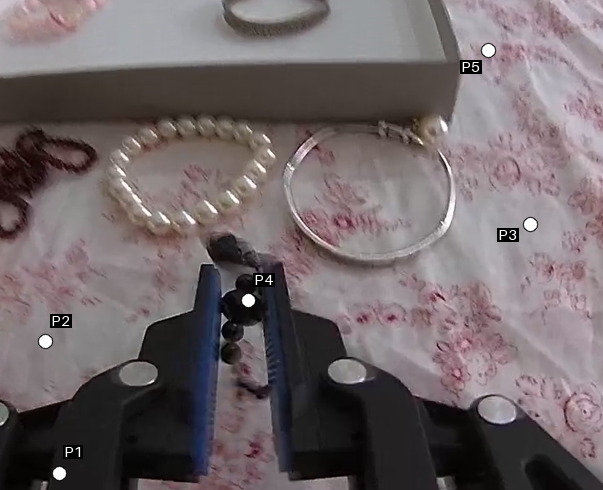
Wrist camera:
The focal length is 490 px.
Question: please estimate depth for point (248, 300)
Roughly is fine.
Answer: 124 mm.

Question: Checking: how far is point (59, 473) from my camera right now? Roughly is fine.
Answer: 57 mm.

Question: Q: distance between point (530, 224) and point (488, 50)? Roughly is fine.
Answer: 124 mm.

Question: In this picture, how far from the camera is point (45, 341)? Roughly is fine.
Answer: 157 mm.

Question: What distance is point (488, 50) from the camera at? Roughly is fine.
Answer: 248 mm.

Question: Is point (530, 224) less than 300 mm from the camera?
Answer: Yes.

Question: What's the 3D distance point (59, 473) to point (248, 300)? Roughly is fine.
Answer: 72 mm.

